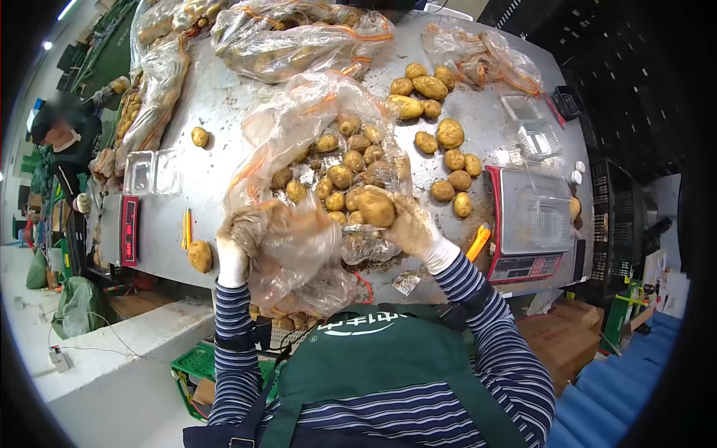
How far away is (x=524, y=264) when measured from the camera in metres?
0.51

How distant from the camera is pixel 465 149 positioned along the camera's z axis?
590mm

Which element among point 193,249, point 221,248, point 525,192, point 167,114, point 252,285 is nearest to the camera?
point 221,248

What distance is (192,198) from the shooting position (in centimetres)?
65.8

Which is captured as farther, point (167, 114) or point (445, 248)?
point (167, 114)

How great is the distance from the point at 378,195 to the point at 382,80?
48.5 centimetres

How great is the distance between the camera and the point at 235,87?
664mm

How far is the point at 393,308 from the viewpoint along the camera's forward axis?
19.76 inches

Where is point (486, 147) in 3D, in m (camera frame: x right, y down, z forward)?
(0.436, -0.228, 0.590)

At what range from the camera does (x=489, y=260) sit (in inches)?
21.13

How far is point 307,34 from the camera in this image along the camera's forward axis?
0.50 m

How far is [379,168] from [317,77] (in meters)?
0.27

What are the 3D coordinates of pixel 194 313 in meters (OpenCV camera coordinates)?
(-1.037, 0.628, 1.225)

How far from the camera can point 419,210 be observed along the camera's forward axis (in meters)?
0.33

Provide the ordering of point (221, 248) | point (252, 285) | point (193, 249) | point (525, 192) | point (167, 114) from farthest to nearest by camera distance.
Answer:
point (167, 114), point (193, 249), point (525, 192), point (252, 285), point (221, 248)

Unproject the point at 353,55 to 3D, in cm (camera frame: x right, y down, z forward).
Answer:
(2.2, -52.8, 59.5)

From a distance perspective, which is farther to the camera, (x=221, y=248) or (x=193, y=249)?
(x=193, y=249)

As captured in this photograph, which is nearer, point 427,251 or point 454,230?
point 427,251

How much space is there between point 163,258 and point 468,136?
113.5 cm

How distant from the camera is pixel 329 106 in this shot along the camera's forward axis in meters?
0.56

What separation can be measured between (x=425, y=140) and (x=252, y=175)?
46.3cm

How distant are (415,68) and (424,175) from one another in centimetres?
33.7

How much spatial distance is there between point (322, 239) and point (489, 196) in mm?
499
